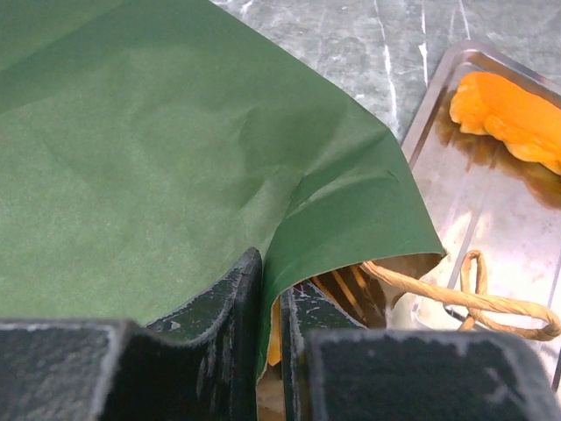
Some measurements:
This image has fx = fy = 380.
**Question:** i need the depth for pixel x=31, y=104
Give it in centimeters. Reply in plain English.
**Answer:** About 26.9 cm.

**Question:** i need the depth for pixel x=352, y=239
Give it in centimeters. Reply in plain English.
**Answer:** About 11.8 cm.

**Question:** i need the depth for pixel x=141, y=196
Give it in centimeters. Reply in plain English.
**Answer:** About 25.6 cm.

**Question:** i need the depth for pixel x=255, y=268
Give it in centimeters. Reply in plain English.
**Answer:** About 12.0 cm.

**Question:** i need the depth for pixel x=118, y=81
Give it in centimeters. Reply in plain English.
**Answer:** About 27.7 cm.

